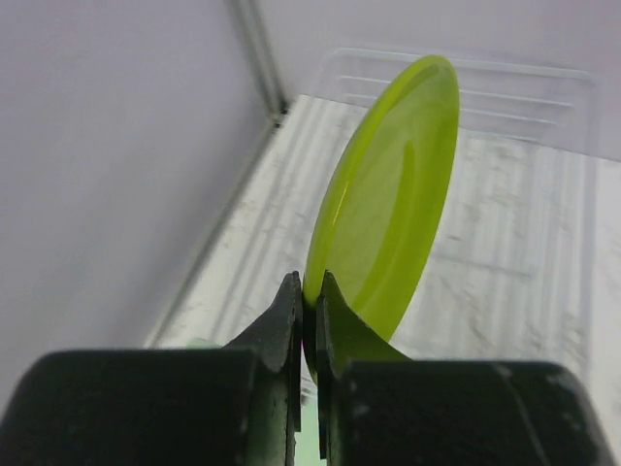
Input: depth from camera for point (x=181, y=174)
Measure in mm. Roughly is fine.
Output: 484
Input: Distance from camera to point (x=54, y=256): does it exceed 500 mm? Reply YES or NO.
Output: NO
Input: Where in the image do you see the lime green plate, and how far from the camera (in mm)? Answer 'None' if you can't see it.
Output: (x=388, y=194), 198 mm
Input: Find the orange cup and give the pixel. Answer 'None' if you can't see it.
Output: None
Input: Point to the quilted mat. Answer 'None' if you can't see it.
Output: None
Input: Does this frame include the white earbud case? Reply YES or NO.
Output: NO
